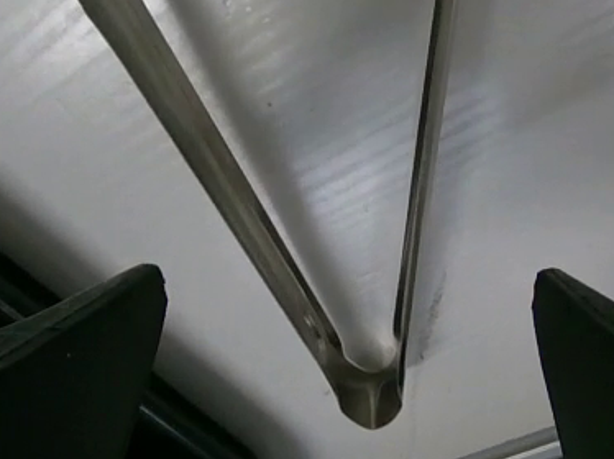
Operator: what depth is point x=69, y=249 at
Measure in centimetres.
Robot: Around 22.0 centimetres.
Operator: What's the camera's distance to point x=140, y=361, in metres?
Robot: Around 0.143 metres.
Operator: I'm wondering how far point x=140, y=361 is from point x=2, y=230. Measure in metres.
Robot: Around 0.102 metres.
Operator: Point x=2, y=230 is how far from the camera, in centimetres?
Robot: Around 21.9 centimetres.
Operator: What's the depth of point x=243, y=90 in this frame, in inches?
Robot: Around 6.9 inches.
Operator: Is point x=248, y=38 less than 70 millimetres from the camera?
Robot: No.
